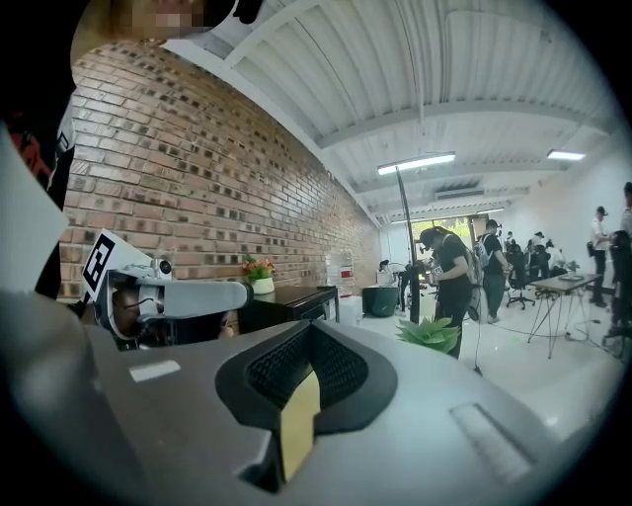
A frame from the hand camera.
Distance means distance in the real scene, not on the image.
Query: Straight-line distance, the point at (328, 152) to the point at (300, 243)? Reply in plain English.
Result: Taking depth into account, the point at (328, 152) and the point at (300, 243) are 1.67 m apart.
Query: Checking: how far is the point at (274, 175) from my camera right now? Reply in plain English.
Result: The image puts the point at (274, 175) at a depth of 1.04 m.
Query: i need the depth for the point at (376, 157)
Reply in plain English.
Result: The point at (376, 157) sits 2.29 m from the camera.
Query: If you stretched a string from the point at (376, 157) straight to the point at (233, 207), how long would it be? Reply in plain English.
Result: Going straight from the point at (376, 157) to the point at (233, 207) covers 2.59 m.
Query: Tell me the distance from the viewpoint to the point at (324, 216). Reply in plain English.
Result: Seen from the camera, the point at (324, 216) lies at a depth of 1.69 m.
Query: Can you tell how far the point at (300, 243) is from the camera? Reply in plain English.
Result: The distance between the lens and the point at (300, 243) is 1.26 m.
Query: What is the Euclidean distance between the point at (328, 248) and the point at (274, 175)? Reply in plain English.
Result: The estimated distance from the point at (274, 175) to the point at (328, 248) is 0.98 m.
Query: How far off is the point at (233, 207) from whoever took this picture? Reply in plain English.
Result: The image puts the point at (233, 207) at a depth of 0.75 m.
